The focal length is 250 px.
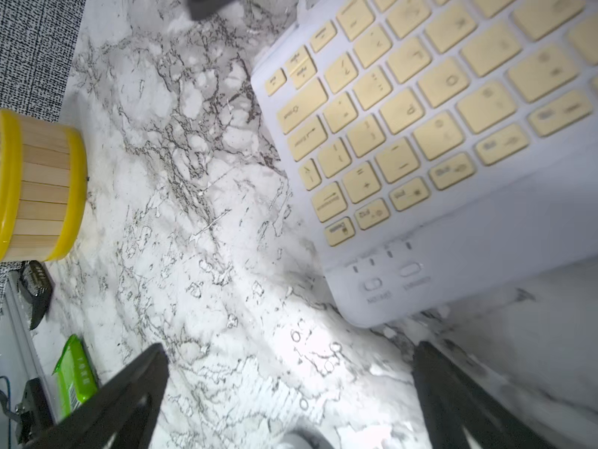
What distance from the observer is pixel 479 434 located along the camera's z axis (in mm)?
67

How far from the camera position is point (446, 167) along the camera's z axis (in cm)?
10.6

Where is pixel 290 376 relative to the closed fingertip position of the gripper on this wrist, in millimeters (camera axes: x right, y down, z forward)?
(-2, 30, 45)

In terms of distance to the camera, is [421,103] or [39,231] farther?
[39,231]

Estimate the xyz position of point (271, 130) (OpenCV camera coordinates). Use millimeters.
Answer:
(-17, -54, 152)

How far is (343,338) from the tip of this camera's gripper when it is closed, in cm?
4.0

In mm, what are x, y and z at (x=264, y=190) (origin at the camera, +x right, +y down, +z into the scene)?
(-22, -20, 157)

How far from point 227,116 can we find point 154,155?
0.302 feet

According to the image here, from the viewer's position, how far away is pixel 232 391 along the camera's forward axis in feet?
0.527

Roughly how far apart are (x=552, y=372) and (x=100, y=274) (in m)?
0.339

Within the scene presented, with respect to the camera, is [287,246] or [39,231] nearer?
[287,246]

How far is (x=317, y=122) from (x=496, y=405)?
123 millimetres

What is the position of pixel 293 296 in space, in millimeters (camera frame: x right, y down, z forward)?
(-3, 38, 143)

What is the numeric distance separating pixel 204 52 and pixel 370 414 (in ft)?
0.811

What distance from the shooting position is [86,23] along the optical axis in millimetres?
323

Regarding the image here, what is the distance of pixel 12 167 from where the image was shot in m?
0.237

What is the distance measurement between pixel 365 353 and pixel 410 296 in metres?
0.034

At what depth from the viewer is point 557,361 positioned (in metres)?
0.091

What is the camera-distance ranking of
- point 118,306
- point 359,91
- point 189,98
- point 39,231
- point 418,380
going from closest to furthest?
point 418,380 → point 359,91 → point 189,98 → point 118,306 → point 39,231

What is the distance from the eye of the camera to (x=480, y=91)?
10.0 cm

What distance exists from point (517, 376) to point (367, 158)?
97 mm

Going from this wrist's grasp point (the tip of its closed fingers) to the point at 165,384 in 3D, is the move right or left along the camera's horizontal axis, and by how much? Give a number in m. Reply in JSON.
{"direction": "left", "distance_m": 0.049}

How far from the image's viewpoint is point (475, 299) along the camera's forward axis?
102mm

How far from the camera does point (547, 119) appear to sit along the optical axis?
9.1 centimetres

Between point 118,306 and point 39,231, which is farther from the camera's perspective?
point 39,231

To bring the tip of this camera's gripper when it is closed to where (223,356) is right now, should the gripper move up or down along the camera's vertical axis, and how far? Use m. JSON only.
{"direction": "down", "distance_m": 0.033}

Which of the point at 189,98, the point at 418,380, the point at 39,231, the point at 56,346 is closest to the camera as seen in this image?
the point at 418,380
